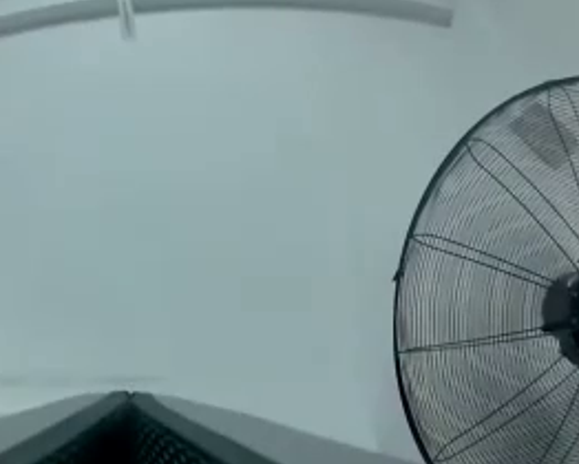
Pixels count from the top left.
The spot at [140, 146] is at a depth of 71.1 centimetres.
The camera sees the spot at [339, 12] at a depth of 111.7 centimetres.
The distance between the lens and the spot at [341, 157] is 86.6 centimetres.
